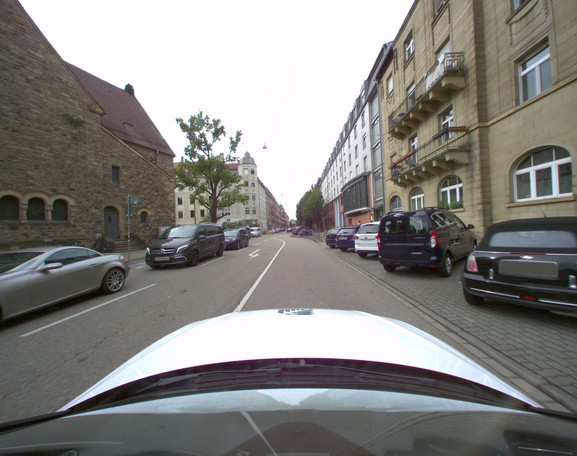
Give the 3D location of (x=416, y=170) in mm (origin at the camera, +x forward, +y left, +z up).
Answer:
(13500, -7744, 3450)

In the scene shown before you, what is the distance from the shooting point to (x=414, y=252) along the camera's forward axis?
561cm

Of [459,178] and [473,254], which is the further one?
[459,178]

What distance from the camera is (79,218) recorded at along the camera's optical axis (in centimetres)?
1516

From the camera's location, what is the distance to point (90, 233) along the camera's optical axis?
617 inches

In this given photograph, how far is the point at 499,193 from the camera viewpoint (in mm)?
9398

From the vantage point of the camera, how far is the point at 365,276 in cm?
637

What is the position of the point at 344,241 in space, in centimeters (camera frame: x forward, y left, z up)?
(1180, -282, -81)

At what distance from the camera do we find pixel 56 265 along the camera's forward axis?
13.8 feet

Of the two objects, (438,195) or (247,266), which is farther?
(438,195)

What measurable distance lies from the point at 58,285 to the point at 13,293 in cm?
70

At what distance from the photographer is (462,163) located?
10.8 m

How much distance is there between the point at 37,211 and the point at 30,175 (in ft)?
7.19

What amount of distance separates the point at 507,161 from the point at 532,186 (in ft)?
4.50

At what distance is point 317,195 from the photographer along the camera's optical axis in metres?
51.8

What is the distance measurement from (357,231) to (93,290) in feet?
29.0

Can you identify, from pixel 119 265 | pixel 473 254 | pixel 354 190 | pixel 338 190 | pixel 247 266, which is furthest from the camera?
pixel 338 190

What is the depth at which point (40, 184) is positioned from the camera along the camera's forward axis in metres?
13.6

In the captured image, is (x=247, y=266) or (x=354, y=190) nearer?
(x=247, y=266)

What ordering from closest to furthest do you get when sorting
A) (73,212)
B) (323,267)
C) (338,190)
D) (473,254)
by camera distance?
(473,254) → (323,267) → (73,212) → (338,190)

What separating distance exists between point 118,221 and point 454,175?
80.5 ft

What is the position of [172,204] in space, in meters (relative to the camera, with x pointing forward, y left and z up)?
(22.65, 12.56, 2.27)

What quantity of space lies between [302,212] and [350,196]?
3488cm
